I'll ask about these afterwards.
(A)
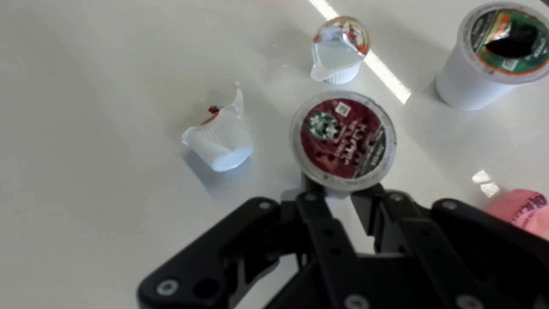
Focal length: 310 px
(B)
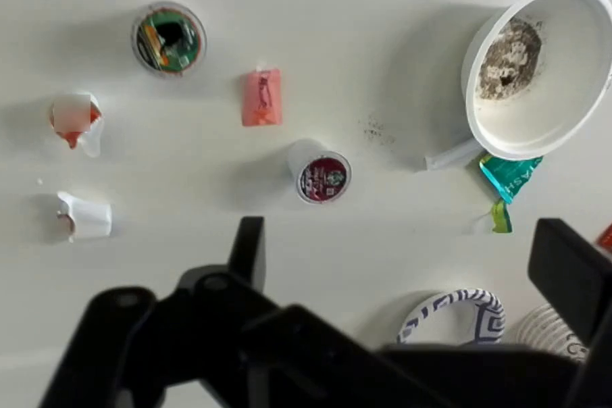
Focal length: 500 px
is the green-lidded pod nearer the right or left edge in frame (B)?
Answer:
Left.
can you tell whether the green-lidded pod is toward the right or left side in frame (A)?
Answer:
Right.
